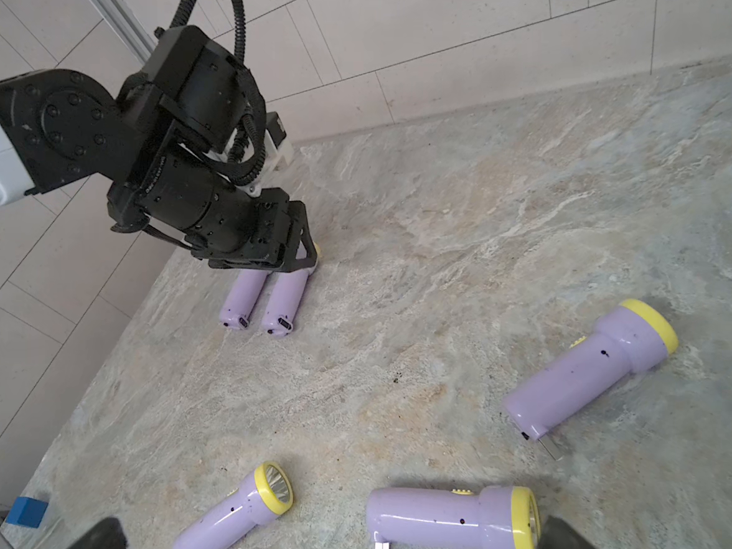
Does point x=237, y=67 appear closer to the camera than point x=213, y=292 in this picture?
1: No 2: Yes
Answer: 2
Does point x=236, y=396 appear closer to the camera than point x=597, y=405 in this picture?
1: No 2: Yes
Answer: 1
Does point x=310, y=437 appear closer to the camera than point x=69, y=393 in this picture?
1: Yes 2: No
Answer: 1
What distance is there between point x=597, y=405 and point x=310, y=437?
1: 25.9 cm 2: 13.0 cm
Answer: 1
